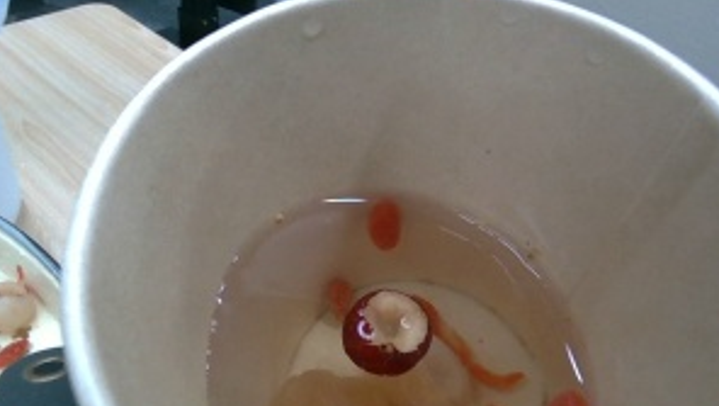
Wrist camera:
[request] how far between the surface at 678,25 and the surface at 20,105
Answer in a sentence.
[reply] Between the surface at 678,25 and the surface at 20,105, the distance is 49 inches.
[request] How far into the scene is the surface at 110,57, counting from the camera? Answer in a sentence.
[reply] From the lens, the surface at 110,57 is about 21 inches away.
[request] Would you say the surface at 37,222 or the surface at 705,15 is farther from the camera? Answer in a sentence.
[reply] Depth comparison of the surface at 37,222 and the surface at 705,15: the farther is the surface at 705,15.
